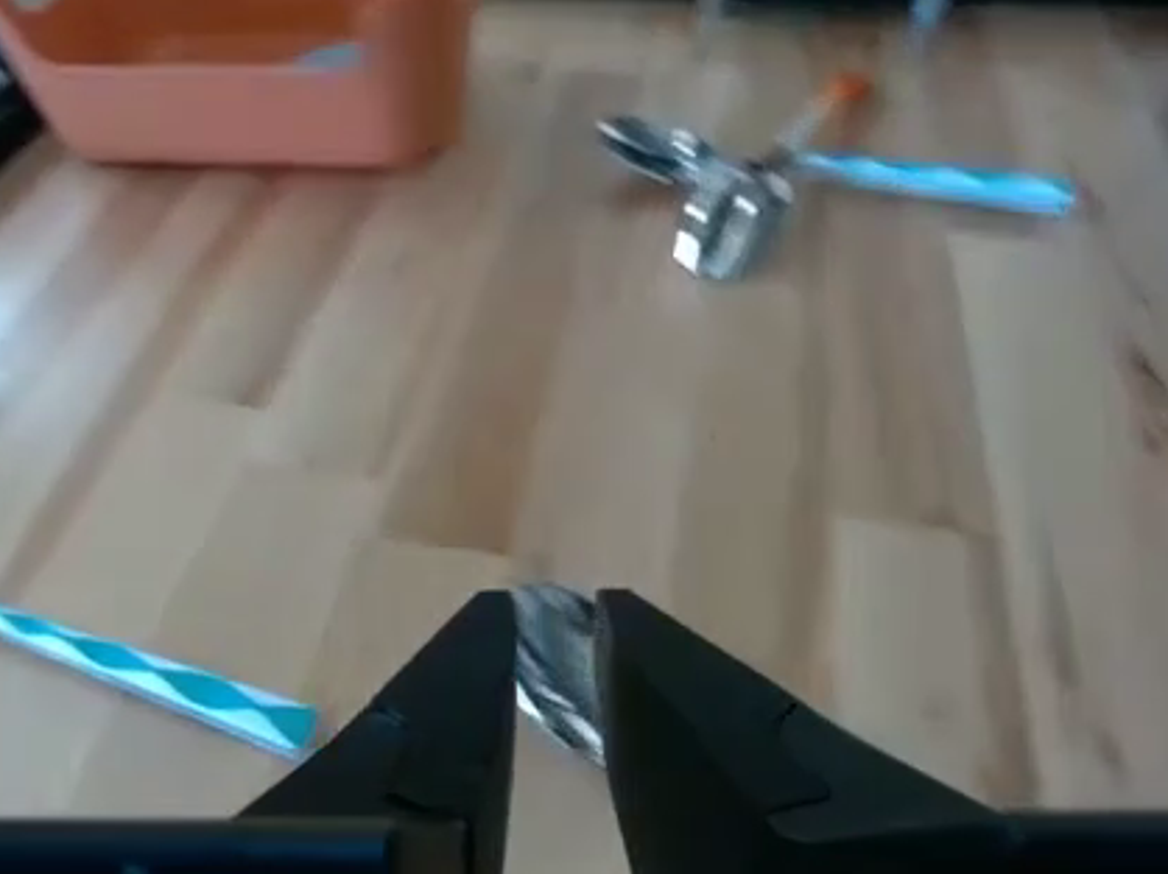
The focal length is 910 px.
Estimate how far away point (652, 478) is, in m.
0.268
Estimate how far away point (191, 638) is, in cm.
24.4
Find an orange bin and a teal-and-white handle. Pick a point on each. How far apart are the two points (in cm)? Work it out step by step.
Orange bin: pixel (152, 26), depth ≈ 46.4 cm
Teal-and-white handle: pixel (1010, 191), depth ≈ 33.6 cm
Offset across the image ≈ 38.8 cm
Depth offset = 46.4 − 33.6 = 12.8 cm
Distance = √(offset across the image² + depth offset²) = √(38.8² + 12.8²) = 40.9 cm
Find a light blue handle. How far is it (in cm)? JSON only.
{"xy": [227, 705], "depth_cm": 22.0}
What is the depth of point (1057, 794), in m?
0.200
